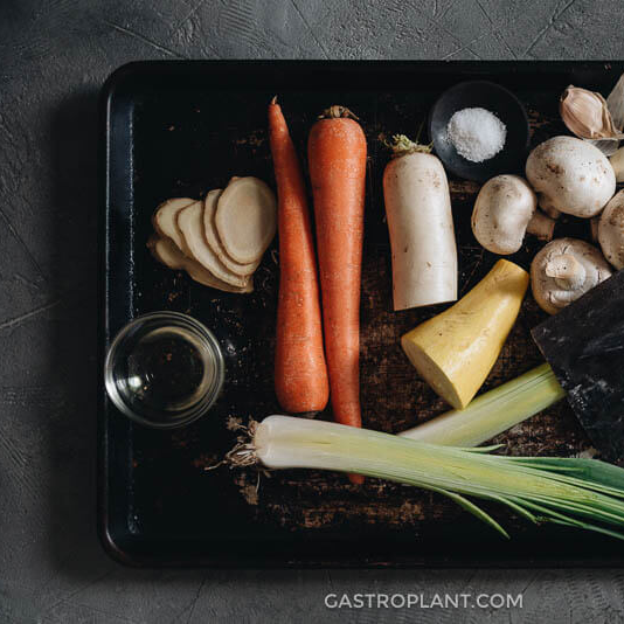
Input: Please work out how wide the white daikon radish at (420,227) is. In centimetres, please. Reply in plain English.
Output: 3.8cm or so.
Input: Please tell me how long the orange carrot at (339,250) is. In centimetres, please. Reply in plain English.
Output: 22.3cm, roughly.
Input: how long the white daikon radish at (420,227) in real life
In centimetres, please. Reply in plain English.
Output: Maybe 9.8cm.
